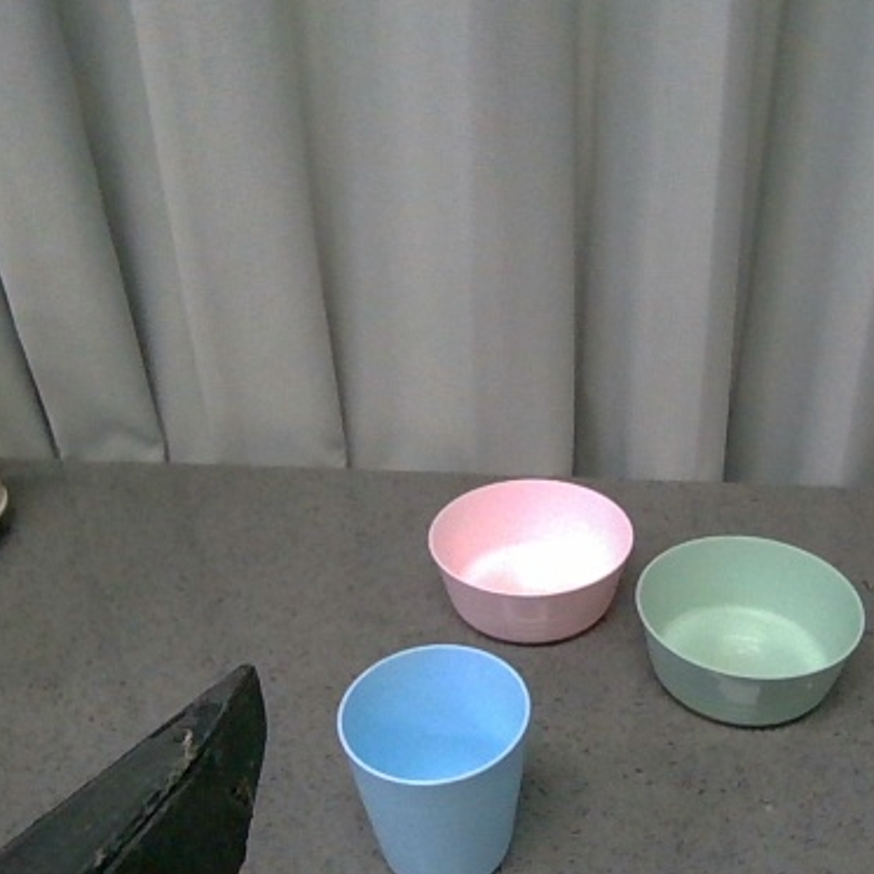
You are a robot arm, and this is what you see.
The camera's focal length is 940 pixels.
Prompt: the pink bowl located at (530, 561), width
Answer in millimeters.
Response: ~114 mm

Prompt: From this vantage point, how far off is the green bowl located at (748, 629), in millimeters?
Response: ~541 mm

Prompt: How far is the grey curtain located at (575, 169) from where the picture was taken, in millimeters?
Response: ~608 mm

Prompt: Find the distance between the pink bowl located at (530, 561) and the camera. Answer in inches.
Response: ~23.7 in

